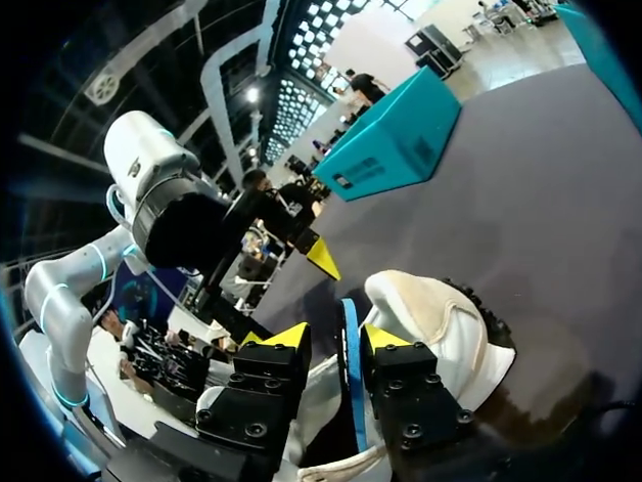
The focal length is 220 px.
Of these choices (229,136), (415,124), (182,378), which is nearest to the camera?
(415,124)

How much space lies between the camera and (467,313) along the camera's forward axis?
0.089 metres

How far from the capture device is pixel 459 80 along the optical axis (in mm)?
2582

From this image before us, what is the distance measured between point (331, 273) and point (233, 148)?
325.09 inches

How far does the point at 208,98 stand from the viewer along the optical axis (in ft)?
15.445

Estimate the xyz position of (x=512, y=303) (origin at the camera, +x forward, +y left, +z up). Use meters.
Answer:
(0.120, -0.157, -0.051)

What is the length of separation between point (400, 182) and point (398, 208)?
66 mm

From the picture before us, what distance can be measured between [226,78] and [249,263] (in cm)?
598.8

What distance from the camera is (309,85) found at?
5.838m

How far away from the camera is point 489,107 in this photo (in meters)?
0.285

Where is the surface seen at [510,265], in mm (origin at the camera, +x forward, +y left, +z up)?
(139, -172, -22)

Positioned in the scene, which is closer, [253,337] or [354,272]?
[253,337]

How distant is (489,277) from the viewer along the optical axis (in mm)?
155

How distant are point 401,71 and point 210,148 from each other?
642.5 cm

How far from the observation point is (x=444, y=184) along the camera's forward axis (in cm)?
30.0

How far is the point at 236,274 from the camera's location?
275.1 centimetres

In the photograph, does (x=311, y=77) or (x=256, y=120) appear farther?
(x=256, y=120)

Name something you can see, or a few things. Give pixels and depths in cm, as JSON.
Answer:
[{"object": "shoe", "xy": [436, 312], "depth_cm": 9.2}]
